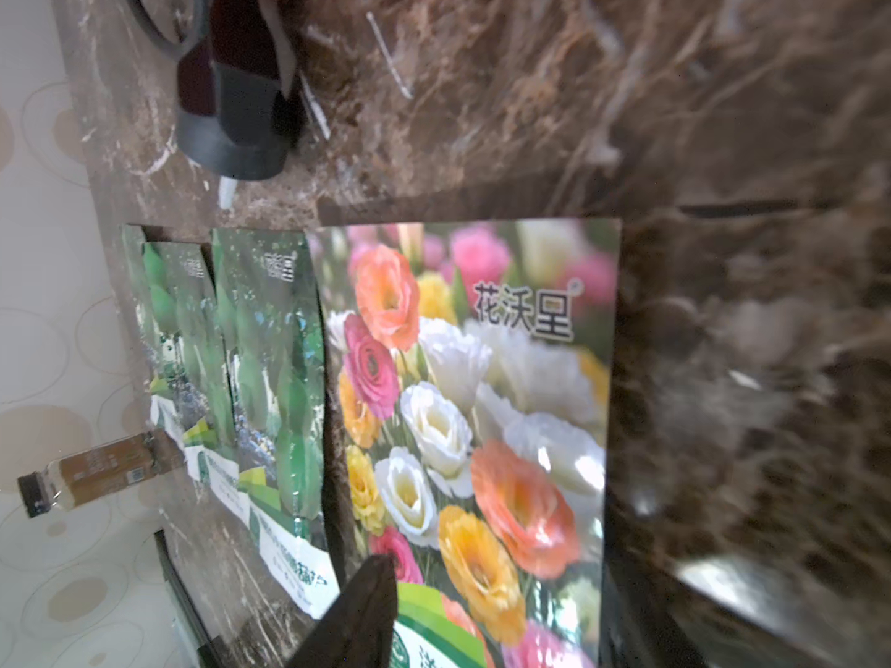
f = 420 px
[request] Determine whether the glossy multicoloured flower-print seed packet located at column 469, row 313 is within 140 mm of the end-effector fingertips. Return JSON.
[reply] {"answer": true}
